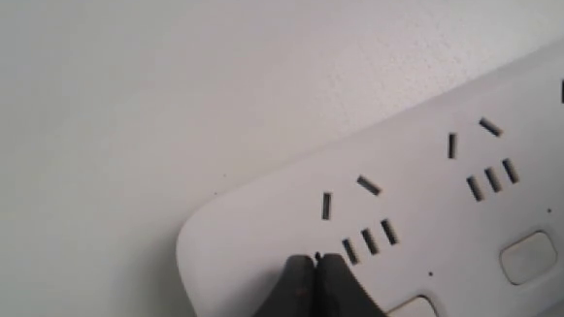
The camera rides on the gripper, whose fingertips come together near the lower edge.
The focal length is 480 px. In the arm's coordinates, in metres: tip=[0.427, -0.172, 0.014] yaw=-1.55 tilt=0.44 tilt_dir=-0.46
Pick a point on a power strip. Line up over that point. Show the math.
Power strip: at (467, 208)
Spot straight below the gripper: (289, 283)
Error right in the image ≈ 0.049 m
Error up in the image ≈ 0.025 m
Image right, in the arm's axes = (cos(yaw), sin(yaw)) = (cos(-1.55), sin(-1.55)) = (0.021, -1.000)
Image up, in the arm's axes = (-sin(yaw), cos(yaw)) = (1.000, 0.021)
Move = error right * image right + error up * image up = 0.049 * (0.021, -1.000) + 0.025 * (1.000, 0.021) = (0.026, -0.048) m
New position = tip + move = (0.427, -0.172) + (0.026, -0.048) = (0.453, -0.220) m
Length of the move = sqrt(0.026^2 + (-0.048)^2) = 0.055 m
Lined up to begin with (within 0.02 m)? 0.055 >= 0.02, so no
